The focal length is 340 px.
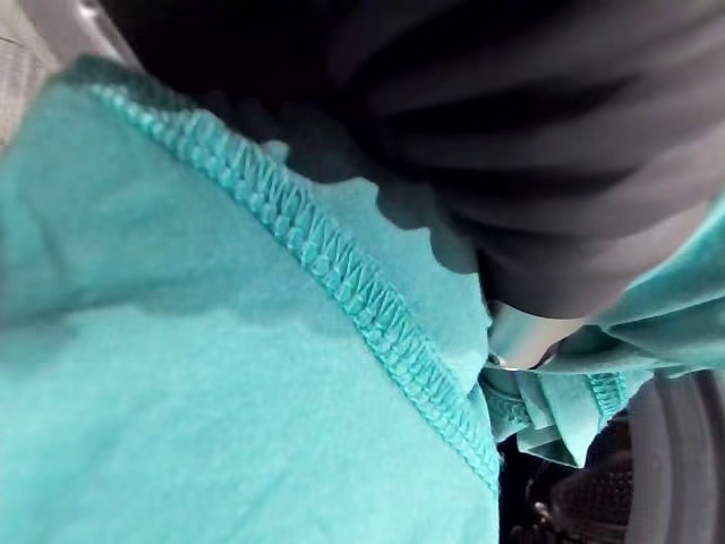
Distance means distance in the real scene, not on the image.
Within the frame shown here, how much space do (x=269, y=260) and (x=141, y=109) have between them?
1.14 inches

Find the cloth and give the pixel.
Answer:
[204, 374]

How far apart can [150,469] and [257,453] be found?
0.049 ft

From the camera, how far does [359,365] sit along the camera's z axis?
6.8 centimetres

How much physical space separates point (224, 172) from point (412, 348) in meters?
0.048

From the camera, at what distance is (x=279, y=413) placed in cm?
5.9

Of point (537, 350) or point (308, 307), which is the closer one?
point (308, 307)

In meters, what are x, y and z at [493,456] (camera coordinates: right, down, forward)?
(0.033, 0.047, 0.093)

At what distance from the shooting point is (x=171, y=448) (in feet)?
0.167

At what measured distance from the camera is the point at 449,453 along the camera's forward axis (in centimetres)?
8.3

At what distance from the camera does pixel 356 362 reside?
6.8 cm

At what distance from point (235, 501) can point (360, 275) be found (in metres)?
0.042

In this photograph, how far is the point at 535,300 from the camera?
0.236 feet

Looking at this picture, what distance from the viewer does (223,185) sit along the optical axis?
0.184ft

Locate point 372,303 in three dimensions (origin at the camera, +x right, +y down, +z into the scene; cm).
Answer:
(0.0, 0.4, 6.7)

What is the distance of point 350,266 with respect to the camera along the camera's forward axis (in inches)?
2.55
